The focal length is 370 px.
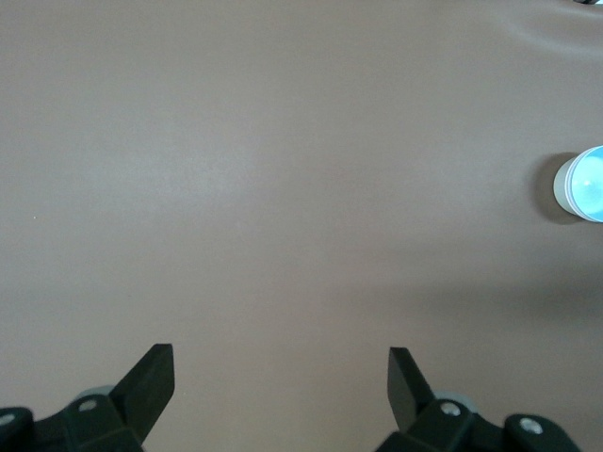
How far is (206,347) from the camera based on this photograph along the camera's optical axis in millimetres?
623

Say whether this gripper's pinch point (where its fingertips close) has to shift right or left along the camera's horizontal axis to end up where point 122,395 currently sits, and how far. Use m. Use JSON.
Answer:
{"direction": "left", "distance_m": 0.047}

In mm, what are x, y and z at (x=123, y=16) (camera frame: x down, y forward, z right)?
(-353, 598, -298)

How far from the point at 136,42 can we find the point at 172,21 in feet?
0.232

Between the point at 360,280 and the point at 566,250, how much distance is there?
0.353m

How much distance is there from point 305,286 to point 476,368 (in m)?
0.325

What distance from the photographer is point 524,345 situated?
619 mm

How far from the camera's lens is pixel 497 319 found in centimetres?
61.8

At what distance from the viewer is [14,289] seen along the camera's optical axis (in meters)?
0.619

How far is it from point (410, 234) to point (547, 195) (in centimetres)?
24.1

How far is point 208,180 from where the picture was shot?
61.0 cm

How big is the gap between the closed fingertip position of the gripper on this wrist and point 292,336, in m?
0.473

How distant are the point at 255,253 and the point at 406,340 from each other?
0.296 meters

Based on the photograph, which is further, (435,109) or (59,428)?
(435,109)

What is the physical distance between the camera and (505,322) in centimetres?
61.8

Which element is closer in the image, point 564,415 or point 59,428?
point 59,428

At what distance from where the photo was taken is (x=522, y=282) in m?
0.615

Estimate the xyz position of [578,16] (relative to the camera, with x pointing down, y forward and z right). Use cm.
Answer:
(-35.0, 59.6, 45.0)

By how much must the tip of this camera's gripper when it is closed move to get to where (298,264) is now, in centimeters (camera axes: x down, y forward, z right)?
(-0.5, 45.2, 0.0)

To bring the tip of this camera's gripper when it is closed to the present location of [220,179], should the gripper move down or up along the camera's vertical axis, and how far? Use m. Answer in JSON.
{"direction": "up", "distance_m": 0.147}

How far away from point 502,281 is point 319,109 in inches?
16.63

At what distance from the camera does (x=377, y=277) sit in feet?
2.022

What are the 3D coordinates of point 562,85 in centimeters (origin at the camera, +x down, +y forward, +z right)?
(-24.1, 60.2, 43.0)

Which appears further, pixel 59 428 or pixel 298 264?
pixel 298 264

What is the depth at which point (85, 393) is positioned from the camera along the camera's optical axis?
628 mm
